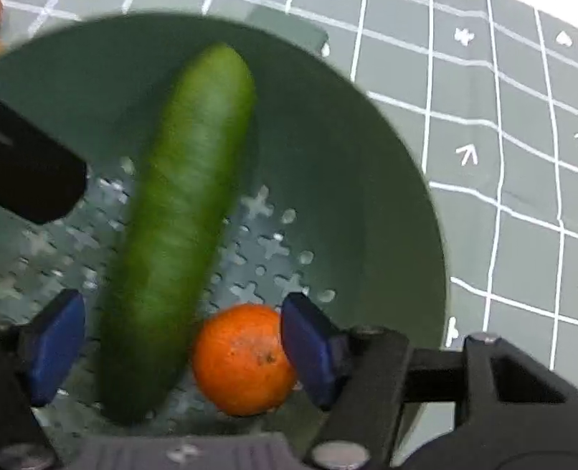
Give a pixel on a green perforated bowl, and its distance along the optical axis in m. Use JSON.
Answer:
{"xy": [372, 151], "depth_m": 0.199}

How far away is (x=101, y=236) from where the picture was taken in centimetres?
23.4

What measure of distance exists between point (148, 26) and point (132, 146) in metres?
0.061

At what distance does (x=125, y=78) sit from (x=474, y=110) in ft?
0.670

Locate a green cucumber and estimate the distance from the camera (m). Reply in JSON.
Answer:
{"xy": [178, 230], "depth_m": 0.193}

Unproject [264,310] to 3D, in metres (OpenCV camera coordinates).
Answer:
(-0.009, 0.029, 0.210)

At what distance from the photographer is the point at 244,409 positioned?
19.9 centimetres

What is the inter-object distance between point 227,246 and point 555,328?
179 mm

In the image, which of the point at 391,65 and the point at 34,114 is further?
the point at 391,65

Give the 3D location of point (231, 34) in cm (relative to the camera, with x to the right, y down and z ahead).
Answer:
(-2.1, -7.8, 20.0)

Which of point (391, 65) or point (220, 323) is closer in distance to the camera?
point (220, 323)

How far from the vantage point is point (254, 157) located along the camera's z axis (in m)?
0.231

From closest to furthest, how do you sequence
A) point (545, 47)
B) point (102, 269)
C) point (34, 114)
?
point (34, 114), point (102, 269), point (545, 47)

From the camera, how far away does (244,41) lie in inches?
7.91

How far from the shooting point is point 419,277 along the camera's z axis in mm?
182

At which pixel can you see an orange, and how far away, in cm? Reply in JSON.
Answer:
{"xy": [242, 359], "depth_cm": 19.5}

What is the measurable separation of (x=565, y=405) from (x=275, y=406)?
148mm

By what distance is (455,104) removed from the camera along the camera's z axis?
304 mm

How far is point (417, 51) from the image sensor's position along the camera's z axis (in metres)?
0.318

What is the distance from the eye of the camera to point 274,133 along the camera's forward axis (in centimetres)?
22.1
